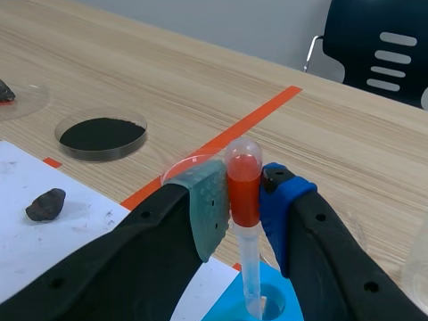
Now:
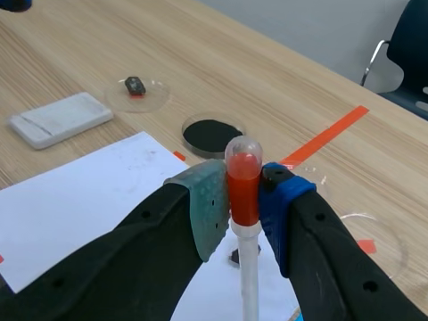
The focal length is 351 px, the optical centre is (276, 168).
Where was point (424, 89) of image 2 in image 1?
[368, 81]
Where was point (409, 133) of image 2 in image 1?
[351, 106]
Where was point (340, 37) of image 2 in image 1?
[273, 40]
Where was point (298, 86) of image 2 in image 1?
[216, 75]
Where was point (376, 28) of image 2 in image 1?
[308, 27]
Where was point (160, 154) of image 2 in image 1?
[23, 164]
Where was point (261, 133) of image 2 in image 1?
[169, 125]
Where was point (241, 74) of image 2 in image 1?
[147, 69]
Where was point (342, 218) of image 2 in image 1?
hidden
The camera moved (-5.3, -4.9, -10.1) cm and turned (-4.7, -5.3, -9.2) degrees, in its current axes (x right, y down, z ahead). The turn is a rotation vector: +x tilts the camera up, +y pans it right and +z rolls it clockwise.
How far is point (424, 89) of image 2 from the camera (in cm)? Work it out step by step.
In image 1: (368, 81)
Lens distortion: small
With the camera's turn undone = (368, 81) rotated by (4.7, 5.3, 9.2) degrees = (422, 66)
Shift in y = 66 - 89 = -23 px
Pixels from centre = 66 - 168 = -102 px
Depth = (focal length * move down - pixels from centre * move ahead) / shift = (351 * (-4.9) - (-102) * (-10.1)) / (-23) = (-1719.9 - 1030.2) / (-23) = -2750.1 / (-23) = 119.6 cm
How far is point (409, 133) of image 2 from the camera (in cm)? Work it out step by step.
In image 1: (351, 106)
Lens distortion: small
With the camera's turn undone = (351, 106) rotated by (4.7, 5.3, 9.2) degrees = (399, 90)
Shift in y = 90 - 133 = -43 px
Pixels from centre = 90 - 168 = -78 px
Depth = (focal length * move down - pixels from centre * move ahead) / shift = (351 * (-4.9) - (-78) * (-10.1)) / (-43) = (-1719.9 - 787.8) / (-43) = -2507.7 / (-43) = 58.3 cm
